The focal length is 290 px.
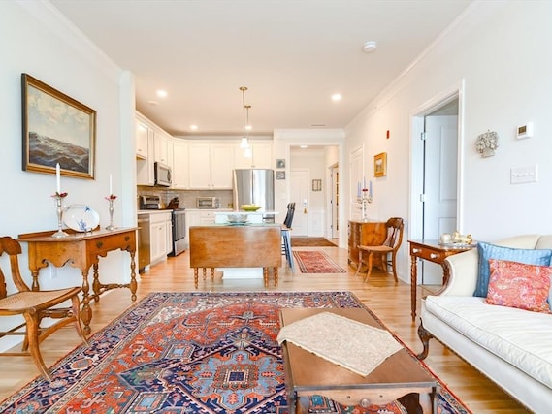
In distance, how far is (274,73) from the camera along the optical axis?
3.47 meters

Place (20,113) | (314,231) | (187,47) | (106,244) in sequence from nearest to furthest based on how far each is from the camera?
(20,113) → (106,244) → (187,47) → (314,231)

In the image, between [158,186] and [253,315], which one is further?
[158,186]

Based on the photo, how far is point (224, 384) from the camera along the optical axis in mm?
1557

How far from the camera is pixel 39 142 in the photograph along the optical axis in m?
2.17

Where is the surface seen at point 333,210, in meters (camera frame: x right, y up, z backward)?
(1.63, -0.11, -8.19)

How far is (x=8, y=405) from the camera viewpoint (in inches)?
53.9

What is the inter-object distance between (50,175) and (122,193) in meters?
1.15

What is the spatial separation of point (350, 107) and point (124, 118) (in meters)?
3.43

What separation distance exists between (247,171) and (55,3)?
4033mm

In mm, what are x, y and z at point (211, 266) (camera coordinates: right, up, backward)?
(-748, -680, -3275)

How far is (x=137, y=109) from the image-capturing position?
15.7ft

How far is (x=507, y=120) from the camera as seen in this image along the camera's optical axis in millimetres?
2047

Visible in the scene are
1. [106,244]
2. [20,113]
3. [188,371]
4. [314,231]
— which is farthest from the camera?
[314,231]

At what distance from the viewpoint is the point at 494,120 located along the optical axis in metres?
2.17

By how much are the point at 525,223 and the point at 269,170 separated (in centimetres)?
459

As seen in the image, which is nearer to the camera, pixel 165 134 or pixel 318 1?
pixel 318 1

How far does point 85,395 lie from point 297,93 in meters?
3.96

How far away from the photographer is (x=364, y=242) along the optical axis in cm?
396

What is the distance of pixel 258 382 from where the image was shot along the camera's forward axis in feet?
5.15

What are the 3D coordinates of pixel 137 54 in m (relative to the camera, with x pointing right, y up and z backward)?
(-1.48, 1.63, -3.03)

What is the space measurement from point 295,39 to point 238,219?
231cm

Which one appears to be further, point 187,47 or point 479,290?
point 187,47
